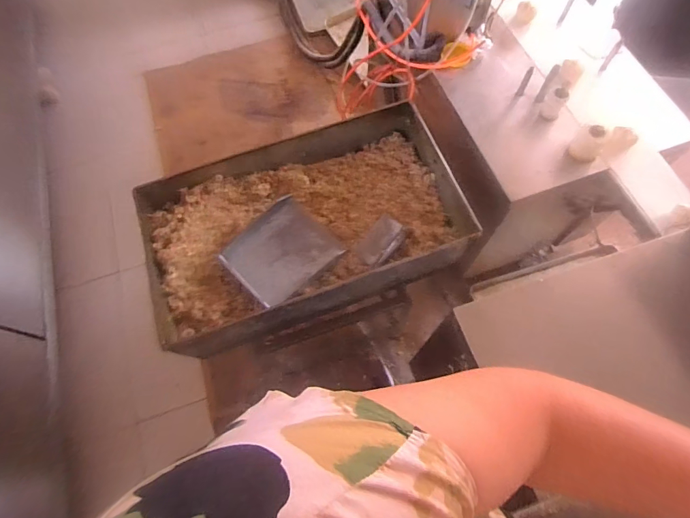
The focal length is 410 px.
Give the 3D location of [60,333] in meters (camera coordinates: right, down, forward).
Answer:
(-1.039, 0.272, 1.499)

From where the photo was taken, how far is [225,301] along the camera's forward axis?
1.009 m

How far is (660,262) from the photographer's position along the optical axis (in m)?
0.734

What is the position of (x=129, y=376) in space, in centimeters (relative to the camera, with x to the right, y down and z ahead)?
(-82.7, 45.1, 157.8)

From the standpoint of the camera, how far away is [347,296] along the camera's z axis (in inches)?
42.06

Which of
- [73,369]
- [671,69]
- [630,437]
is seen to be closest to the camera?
[630,437]

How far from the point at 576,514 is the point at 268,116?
1.919 metres

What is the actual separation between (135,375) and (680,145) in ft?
6.333

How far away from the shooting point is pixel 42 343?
1.407m

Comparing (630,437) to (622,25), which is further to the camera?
(622,25)

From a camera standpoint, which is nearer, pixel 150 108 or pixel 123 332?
pixel 123 332

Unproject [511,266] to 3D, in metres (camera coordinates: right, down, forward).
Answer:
(0.671, 0.031, 1.651)

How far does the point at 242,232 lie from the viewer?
3.442ft

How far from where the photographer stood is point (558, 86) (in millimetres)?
1023

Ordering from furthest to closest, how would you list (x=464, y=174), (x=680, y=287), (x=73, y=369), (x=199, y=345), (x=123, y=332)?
(x=123, y=332) > (x=73, y=369) > (x=464, y=174) > (x=199, y=345) > (x=680, y=287)

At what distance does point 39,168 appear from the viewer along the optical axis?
6.154ft

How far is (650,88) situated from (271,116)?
4.920 feet

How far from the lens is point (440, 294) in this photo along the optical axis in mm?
1566

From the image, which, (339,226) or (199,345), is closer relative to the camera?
(199,345)

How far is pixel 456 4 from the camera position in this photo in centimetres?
105.6

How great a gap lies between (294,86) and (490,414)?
1.966 metres

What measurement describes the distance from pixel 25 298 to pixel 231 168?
3.161 feet

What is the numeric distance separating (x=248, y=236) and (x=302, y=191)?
199 mm
